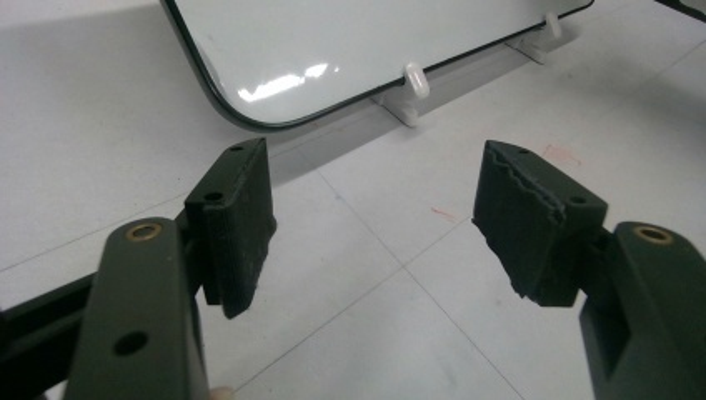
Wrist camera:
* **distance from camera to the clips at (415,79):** 21.4 centimeters
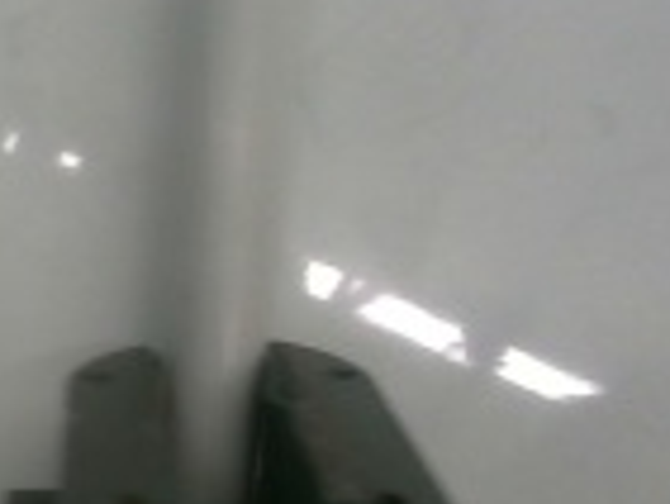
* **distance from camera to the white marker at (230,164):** 8.9 centimeters
